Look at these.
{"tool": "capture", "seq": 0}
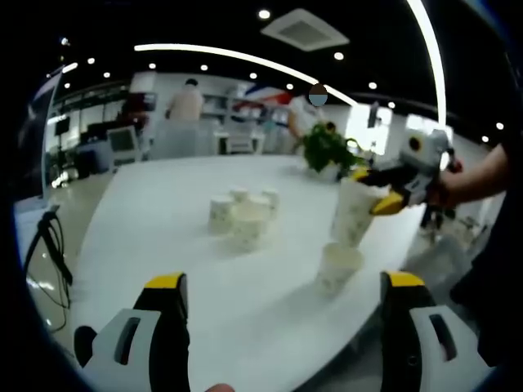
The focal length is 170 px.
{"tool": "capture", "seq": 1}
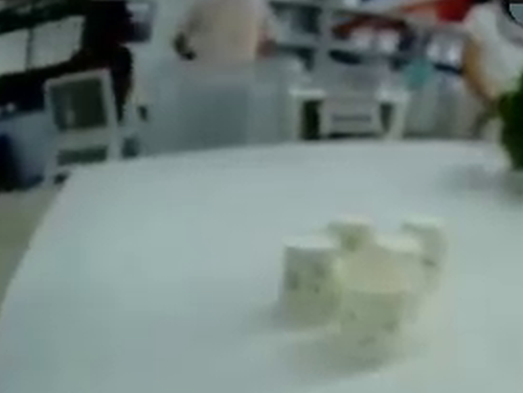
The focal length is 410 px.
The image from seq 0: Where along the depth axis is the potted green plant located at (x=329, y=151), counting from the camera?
~32.7 inches.
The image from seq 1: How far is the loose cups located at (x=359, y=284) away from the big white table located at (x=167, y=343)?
~8.0 inches.
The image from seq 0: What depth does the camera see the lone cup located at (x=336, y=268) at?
~9.4 inches.
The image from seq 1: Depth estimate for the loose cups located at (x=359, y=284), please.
~12.6 inches.
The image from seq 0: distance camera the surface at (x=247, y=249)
~14.1 inches.
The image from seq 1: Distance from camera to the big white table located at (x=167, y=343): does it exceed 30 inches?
No.
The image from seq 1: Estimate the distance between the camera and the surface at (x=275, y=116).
~48.4 inches.
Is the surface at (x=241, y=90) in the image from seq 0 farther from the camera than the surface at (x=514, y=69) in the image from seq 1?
Yes.
